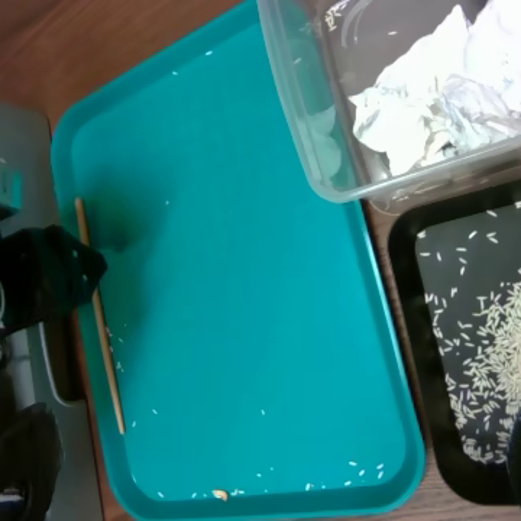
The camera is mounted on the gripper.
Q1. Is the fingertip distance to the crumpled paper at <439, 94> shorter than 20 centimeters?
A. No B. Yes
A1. A. No

